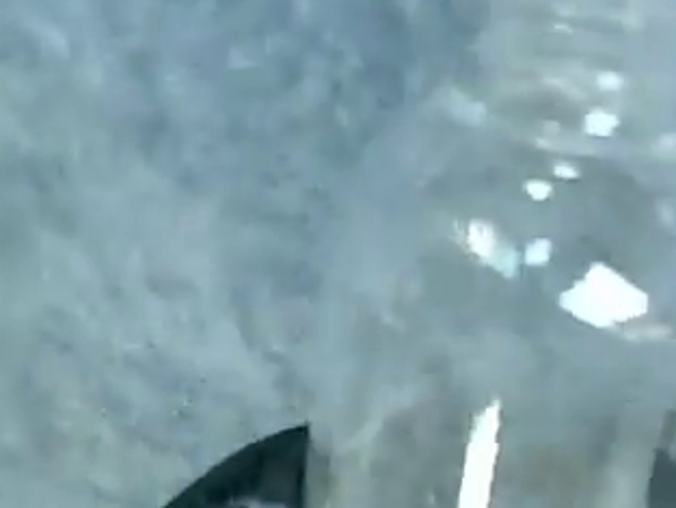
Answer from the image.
[request] Estimate the distance between the camera and the point at 590,385.
a: 11.7 in b: 7.2 in c: 4.4 in d: 19.0 in
[reply] c
[request] Estimate the distance between the camera and the bare bottle @ 558,184.
a: 7.3 in b: 4.1 in
[reply] b
[request] Estimate the distance between the camera and the point at 236,202.
a: 7.2 in b: 15.6 in c: 4.9 in d: 10.6 in
[reply] c
[request] Estimate the distance between the camera and the point at 46,165.
a: 5.1 in b: 3.0 in
[reply] a
[request] Estimate the distance between the camera and the point at 22,452.
a: 2.9 in b: 6.3 in c: 1.3 in d: 13.6 in
[reply] b
[request] Estimate the distance between the camera and the point at 433,161.
a: 2.2 in b: 4.4 in c: 8.7 in d: 17.4 in
[reply] b
[request] how far away is the point at 340,65 from the camera in this shot
a: 8.6 in b: 2.2 in c: 1.1 in d: 4.4 in
[reply] d
[request] How much is the distance from the point at 22,452 to the bare bottle @ 558,184?
a: 7.2 in b: 2.1 in c: 3.9 in d: 1.2 in
[reply] c
